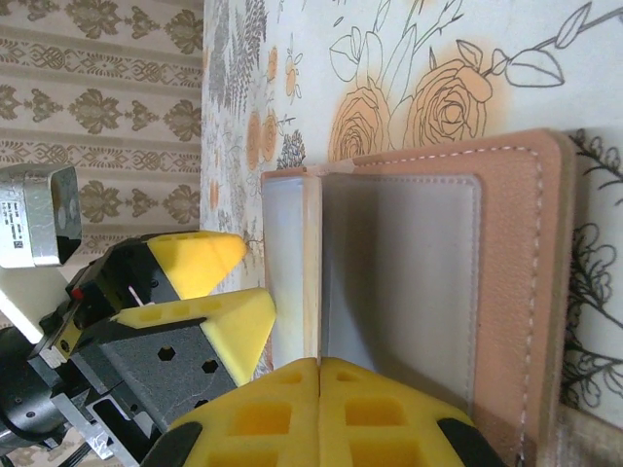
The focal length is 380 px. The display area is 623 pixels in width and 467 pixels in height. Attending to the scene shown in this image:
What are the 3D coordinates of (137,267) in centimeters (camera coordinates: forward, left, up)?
(24.7, 11.5, -2.2)

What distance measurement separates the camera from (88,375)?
137 mm

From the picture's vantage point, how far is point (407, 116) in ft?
0.314

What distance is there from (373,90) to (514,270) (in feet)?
0.233

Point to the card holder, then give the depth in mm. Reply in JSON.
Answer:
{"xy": [511, 293], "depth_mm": 61}

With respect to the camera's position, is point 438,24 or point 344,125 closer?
point 438,24

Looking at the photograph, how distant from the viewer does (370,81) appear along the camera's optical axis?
0.113m

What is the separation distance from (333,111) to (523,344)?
10.3 cm

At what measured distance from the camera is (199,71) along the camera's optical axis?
0.637m

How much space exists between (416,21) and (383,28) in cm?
1.6

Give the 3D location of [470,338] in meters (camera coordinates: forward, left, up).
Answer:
(0.069, -0.029, -0.019)

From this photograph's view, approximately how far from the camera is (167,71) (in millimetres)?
620

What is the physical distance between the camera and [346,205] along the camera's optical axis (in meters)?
0.117

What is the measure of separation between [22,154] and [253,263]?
525 mm

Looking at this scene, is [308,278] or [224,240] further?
[224,240]

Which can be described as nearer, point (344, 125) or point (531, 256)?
point (531, 256)

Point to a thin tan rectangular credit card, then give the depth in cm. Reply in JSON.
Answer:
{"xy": [311, 282], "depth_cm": 14.0}

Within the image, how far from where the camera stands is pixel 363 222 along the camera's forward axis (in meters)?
0.107

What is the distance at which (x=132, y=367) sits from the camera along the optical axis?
0.137 m
